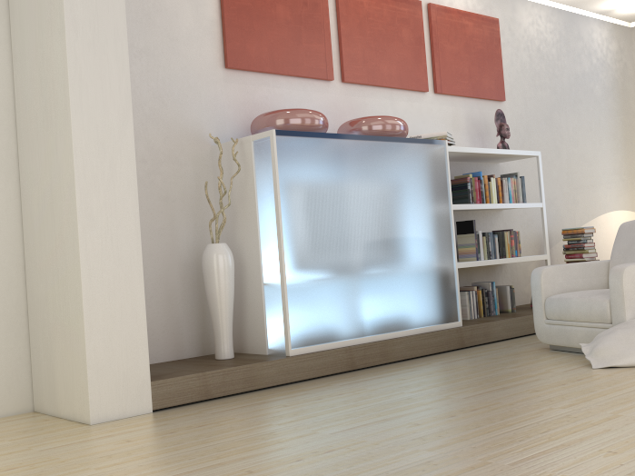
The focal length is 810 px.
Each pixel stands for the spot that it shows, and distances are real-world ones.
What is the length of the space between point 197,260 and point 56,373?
133cm

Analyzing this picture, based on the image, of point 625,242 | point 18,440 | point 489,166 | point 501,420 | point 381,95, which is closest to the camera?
point 501,420

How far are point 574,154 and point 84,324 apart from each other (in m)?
6.06

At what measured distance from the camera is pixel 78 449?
11.4ft

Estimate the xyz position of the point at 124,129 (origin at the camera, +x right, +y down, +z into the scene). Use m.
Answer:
(-1.02, -0.57, 4.24)

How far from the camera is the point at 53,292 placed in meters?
4.28

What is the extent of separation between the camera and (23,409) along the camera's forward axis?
4.51 metres

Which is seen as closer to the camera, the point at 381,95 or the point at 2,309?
the point at 2,309

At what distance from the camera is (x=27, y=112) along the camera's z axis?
4450 millimetres

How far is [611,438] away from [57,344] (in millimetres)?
2774

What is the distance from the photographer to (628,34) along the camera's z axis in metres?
9.46

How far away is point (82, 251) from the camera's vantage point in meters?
4.03

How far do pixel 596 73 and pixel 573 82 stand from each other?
0.51 metres

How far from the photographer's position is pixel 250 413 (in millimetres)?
4013

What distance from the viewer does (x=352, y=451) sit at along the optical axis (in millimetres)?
3096

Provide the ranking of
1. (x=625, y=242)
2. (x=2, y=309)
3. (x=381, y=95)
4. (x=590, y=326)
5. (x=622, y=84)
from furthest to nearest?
(x=622, y=84), (x=381, y=95), (x=625, y=242), (x=590, y=326), (x=2, y=309)

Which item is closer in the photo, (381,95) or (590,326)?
(590,326)

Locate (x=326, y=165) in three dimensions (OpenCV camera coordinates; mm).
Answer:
(58, -468, 5221)

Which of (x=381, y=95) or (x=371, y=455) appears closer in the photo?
(x=371, y=455)

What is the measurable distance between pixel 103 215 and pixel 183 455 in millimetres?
1452

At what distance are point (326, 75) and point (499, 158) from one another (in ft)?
6.37

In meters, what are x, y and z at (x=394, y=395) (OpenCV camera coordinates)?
(0.40, 0.82, 4.23)

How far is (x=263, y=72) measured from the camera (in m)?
5.77
